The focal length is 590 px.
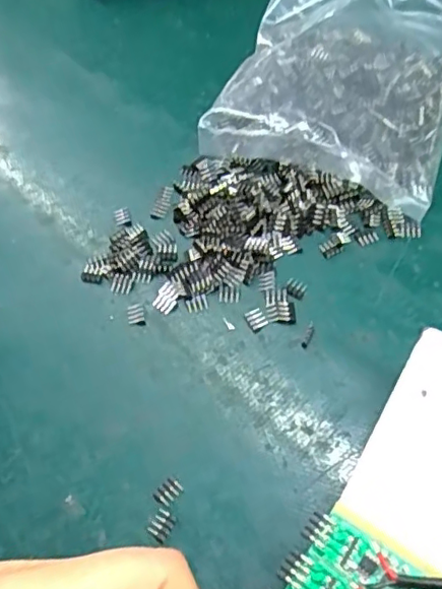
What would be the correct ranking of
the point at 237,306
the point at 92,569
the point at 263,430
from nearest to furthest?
the point at 92,569 < the point at 263,430 < the point at 237,306

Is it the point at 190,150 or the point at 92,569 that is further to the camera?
the point at 190,150

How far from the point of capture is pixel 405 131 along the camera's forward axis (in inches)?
11.84

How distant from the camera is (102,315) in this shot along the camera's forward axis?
0.272 m

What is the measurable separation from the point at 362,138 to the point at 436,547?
0.670ft

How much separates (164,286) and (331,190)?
0.323 ft

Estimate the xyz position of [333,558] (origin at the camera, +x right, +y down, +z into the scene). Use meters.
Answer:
(0.034, 0.080, 0.178)

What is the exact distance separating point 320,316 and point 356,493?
0.300 feet

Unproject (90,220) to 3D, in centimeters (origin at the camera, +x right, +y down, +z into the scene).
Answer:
(-6.7, -3.8, 30.2)

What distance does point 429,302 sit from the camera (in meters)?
0.262

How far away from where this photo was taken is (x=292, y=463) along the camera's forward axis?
23.0 cm

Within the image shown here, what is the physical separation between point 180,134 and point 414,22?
15.4 centimetres

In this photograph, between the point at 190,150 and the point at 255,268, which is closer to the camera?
the point at 255,268

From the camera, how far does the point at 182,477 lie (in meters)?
0.229

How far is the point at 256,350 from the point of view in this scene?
0.839 feet

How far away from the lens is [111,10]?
1.299ft

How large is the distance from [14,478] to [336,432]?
129 mm

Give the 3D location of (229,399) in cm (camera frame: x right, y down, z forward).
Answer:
(0.3, 4.4, 24.5)

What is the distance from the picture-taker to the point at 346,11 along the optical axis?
1.129 ft

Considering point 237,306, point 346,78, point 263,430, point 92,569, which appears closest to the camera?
point 92,569

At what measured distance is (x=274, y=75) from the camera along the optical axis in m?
0.319

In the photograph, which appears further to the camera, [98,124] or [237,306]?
[98,124]

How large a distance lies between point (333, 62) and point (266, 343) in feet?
0.556
